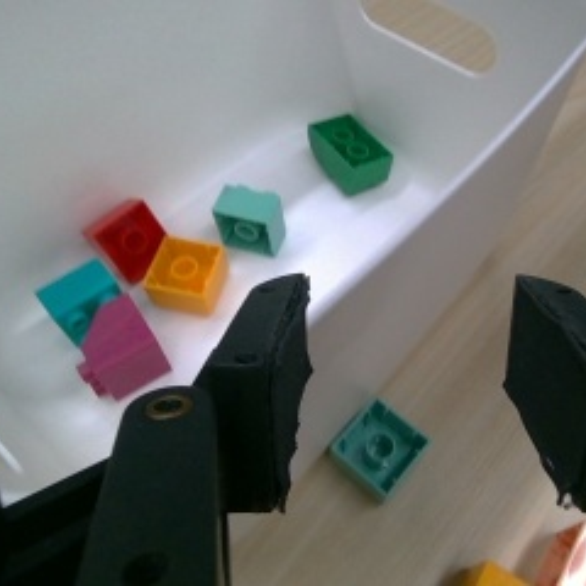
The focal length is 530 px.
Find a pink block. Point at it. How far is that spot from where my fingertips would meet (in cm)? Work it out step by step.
Where the fingertips would meet: pixel (411, 328), depth ≈ 11.4 cm
Pink block: pixel (128, 360), depth ≈ 22.7 cm
Forward = object depth - fingertip depth = 22.7 - 11.4 = 11.3 cm
Right of the fingertips ≈ -11.2 cm
Down from the fingertips ≈ 2.1 cm
Straight-line distance = √(forward² + right² + down²) = √(11.3² + (-11.2)² + 2.1²) = 16.0 cm
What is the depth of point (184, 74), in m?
0.27
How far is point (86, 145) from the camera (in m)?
0.25
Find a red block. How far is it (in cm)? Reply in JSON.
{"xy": [123, 235], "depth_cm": 26.6}
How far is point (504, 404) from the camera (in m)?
0.27
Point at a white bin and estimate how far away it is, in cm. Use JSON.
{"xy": [40, 111], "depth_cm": 22.4}
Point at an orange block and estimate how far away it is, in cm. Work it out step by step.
Position in the image: (189, 269)
Opposite edges: (180, 307), (191, 240)
Apparent size = √((191 - 180)² + (307 - 240)²) = 68 px
Physical size ≈ 3.5 cm
Depth = focal length · physical size / apparent size = 530 · 3.5 / 68 = 27.3 cm
